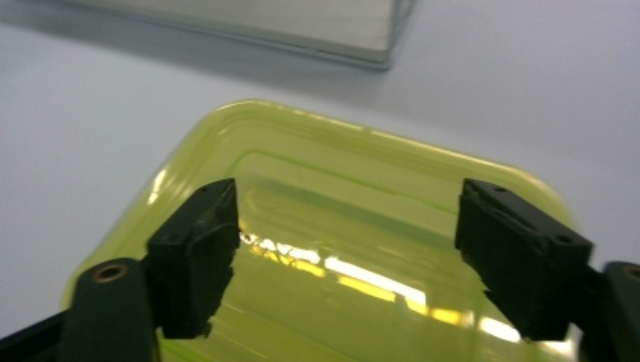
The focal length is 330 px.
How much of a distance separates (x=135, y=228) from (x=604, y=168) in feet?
0.864

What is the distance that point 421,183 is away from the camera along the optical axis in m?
0.184

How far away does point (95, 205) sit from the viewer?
191 millimetres

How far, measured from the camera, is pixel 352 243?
168 millimetres

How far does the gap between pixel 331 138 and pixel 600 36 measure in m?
0.218

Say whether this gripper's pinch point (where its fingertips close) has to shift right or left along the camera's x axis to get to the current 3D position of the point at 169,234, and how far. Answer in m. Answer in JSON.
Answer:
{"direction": "left", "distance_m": 0.040}

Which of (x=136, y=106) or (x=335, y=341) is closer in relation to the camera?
(x=335, y=341)

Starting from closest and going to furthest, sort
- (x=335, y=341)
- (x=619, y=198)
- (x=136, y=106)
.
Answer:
(x=335, y=341) < (x=619, y=198) < (x=136, y=106)

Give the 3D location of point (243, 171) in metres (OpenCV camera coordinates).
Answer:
(-0.045, -0.006, 0.197)

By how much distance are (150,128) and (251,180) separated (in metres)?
0.087

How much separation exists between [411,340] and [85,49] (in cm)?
32.9

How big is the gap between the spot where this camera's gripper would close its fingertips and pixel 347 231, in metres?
0.063

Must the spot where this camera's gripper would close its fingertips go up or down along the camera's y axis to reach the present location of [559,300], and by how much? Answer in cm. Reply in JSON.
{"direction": "down", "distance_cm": 1.9}

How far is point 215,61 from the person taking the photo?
25.5 cm

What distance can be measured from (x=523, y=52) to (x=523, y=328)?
0.232 m

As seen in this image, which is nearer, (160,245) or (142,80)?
(160,245)

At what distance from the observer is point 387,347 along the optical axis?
14.2 cm

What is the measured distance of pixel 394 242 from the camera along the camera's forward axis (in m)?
0.167

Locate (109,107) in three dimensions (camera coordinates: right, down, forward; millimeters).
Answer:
(-152, -53, 235)

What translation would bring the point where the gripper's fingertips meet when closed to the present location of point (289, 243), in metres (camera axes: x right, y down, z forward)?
(-0.025, 0.026, 0.058)

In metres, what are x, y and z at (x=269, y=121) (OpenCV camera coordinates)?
(-0.033, -0.039, 0.216)

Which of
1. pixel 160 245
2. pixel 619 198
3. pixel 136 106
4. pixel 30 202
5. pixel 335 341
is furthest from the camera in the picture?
pixel 136 106

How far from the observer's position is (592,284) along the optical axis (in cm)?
6.6

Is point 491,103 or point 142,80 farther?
point 142,80

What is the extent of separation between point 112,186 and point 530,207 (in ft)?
0.699

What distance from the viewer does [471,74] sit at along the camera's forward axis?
228 millimetres

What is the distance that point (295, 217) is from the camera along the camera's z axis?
0.584ft
